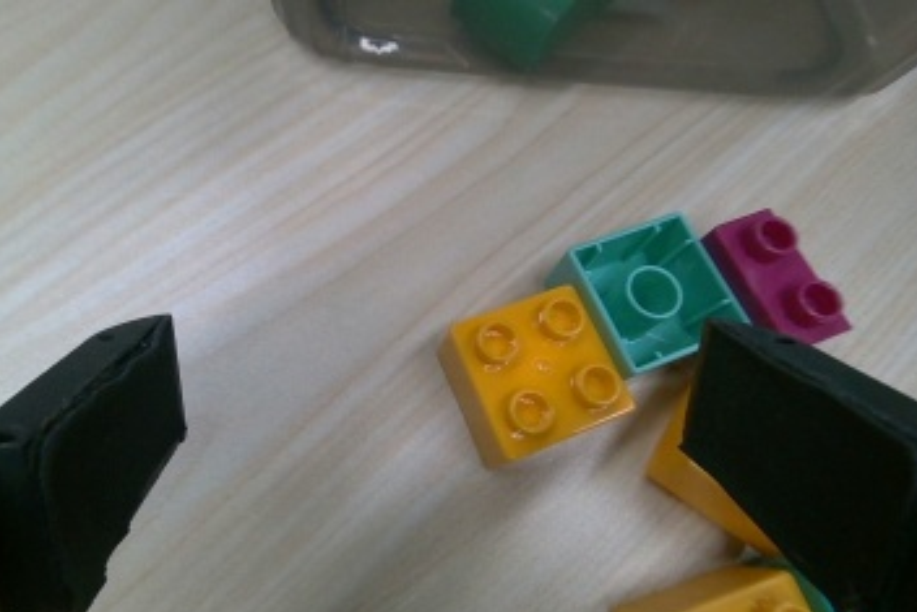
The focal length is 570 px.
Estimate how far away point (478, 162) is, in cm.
16.4
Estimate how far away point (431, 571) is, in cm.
12.6
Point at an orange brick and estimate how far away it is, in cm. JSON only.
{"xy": [535, 373], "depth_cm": 12.3}
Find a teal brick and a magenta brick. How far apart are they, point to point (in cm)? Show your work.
Teal brick: at (647, 290), depth: about 13.3 cm
Magenta brick: at (777, 272), depth: about 12.5 cm
Gap across the image: about 2.6 cm
Depth gap = 13.3 - 12.5 = 0.8 cm
Total distance = sqrt(gap across the image^2 + depth gap^2) = sqrt(2.6^2 + 0.8^2) = 2.7 cm
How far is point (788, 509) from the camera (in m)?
0.074
